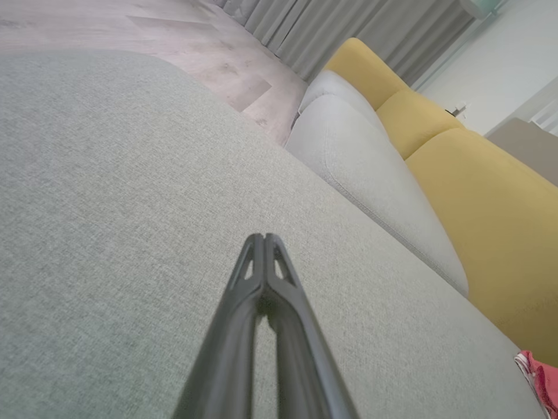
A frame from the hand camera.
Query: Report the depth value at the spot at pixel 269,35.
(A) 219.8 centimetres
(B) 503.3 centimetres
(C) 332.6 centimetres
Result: C
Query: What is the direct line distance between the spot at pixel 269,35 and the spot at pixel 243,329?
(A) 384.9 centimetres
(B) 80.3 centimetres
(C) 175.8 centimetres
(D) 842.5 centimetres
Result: A
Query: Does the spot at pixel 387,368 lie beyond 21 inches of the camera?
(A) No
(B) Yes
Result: A
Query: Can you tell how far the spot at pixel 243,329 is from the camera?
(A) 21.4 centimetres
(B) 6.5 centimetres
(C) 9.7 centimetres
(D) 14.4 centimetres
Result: B
